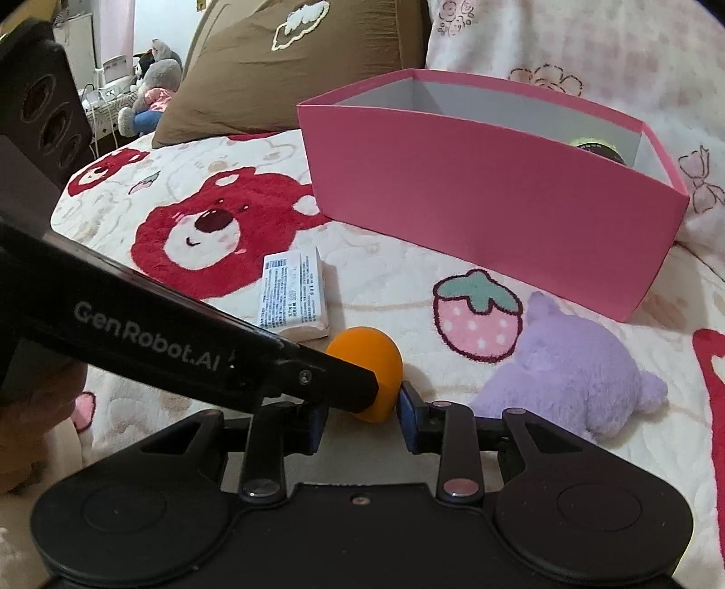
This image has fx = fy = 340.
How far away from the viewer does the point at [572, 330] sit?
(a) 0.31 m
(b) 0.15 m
b

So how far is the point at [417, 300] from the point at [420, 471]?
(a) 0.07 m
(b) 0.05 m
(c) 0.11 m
c

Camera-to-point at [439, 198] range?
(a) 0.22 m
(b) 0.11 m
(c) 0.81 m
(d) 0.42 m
a

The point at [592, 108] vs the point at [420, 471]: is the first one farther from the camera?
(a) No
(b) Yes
b

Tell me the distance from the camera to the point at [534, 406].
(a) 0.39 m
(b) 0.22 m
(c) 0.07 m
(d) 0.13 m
d

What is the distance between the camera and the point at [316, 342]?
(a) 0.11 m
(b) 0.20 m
b

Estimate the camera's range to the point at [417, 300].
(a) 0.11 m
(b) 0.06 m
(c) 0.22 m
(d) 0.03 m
c

